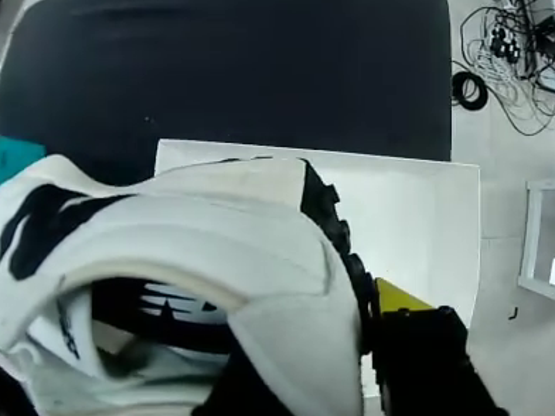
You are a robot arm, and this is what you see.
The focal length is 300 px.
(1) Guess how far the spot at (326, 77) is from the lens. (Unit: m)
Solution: 0.432m
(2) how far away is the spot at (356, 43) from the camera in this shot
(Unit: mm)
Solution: 423mm
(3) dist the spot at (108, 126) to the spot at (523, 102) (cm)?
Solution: 169.5cm
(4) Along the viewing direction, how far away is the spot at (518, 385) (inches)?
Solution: 45.5in
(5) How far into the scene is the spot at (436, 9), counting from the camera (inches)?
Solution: 15.8in
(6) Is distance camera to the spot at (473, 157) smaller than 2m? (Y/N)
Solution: Y
